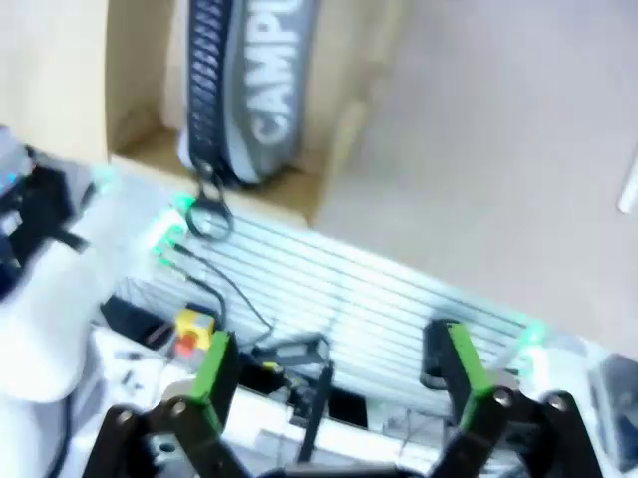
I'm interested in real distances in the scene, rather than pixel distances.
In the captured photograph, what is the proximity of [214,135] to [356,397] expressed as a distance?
758 mm

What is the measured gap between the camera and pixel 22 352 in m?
0.289

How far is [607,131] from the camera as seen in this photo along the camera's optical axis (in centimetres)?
22.6

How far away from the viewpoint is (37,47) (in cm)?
20.1

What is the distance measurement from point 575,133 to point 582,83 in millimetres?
45

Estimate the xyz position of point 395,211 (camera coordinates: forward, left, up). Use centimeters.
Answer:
(33.2, -7.0, 3.2)

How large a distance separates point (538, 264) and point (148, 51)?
0.416m

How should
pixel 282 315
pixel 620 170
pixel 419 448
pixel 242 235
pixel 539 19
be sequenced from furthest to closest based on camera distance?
pixel 419 448, pixel 282 315, pixel 242 235, pixel 620 170, pixel 539 19

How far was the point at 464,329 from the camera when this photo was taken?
12.3 cm

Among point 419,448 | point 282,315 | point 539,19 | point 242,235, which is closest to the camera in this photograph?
point 539,19

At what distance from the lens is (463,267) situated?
351mm

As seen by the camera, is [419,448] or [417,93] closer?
[417,93]

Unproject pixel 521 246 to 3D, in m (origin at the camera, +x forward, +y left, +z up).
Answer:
(0.318, -0.198, -0.001)

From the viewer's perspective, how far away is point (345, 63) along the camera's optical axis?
25.5 centimetres

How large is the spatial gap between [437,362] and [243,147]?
0.463 meters

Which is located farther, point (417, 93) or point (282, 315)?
point (282, 315)

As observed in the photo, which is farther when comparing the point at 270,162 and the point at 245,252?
the point at 245,252

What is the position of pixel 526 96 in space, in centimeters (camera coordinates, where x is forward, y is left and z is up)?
(23.4, -16.2, 11.7)

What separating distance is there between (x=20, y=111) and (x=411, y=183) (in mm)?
384

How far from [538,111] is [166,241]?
0.538 metres

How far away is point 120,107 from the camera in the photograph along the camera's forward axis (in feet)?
0.807

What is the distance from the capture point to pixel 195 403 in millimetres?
96

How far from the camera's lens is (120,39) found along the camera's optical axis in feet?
0.678
